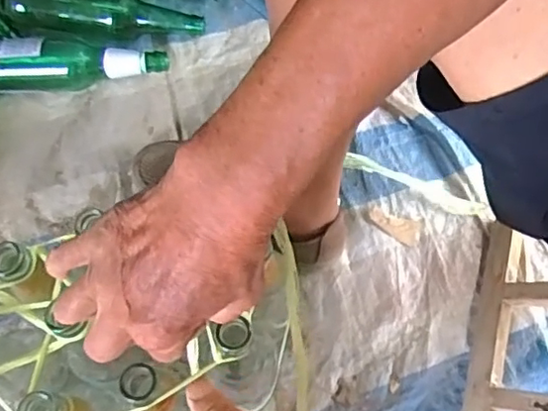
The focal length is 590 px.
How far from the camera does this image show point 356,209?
724 millimetres

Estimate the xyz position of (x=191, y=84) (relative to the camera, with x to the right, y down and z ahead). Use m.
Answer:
(-0.113, -0.167, 0.803)

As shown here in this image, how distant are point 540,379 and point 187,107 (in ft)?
1.785

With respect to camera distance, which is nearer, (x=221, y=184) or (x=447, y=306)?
(x=221, y=184)

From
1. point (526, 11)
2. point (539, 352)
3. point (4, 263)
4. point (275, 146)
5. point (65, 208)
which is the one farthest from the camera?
point (65, 208)

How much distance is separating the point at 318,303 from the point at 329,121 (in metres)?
0.445

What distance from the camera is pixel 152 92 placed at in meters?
0.806

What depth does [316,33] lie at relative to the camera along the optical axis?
0.258 meters

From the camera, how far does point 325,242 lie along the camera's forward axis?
0.652 m

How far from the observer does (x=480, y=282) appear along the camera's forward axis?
2.305 feet

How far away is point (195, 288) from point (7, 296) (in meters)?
0.196

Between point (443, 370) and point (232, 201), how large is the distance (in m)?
0.466

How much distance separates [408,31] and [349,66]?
0.030 meters

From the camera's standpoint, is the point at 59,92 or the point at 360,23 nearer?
the point at 360,23

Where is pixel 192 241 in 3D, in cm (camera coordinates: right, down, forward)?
(-4.2, 1.8, 30.9)

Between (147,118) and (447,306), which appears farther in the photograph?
(147,118)

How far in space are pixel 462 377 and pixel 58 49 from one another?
653 millimetres

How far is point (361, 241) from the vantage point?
0.715 meters

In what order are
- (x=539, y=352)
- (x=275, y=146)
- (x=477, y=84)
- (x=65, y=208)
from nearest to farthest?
(x=275, y=146), (x=477, y=84), (x=539, y=352), (x=65, y=208)

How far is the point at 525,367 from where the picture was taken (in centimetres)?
66.0

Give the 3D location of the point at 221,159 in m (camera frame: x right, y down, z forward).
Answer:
(-0.026, -0.023, 0.289)

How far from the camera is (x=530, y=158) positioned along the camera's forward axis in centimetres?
35.2

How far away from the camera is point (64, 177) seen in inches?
29.75
